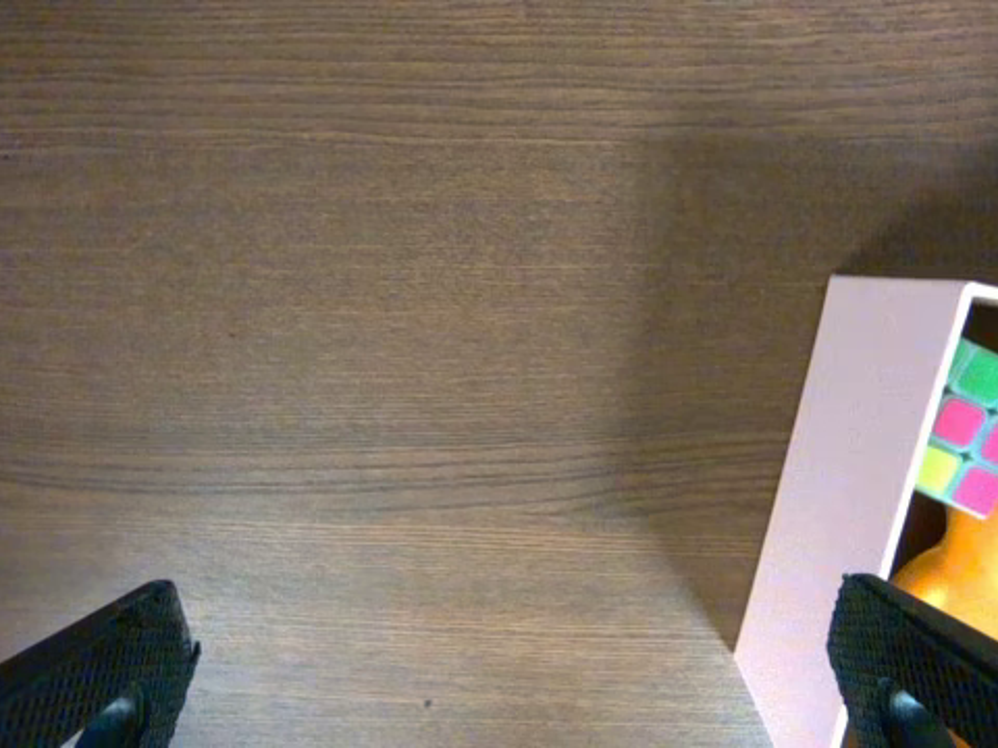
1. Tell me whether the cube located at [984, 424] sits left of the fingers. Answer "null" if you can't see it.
nope
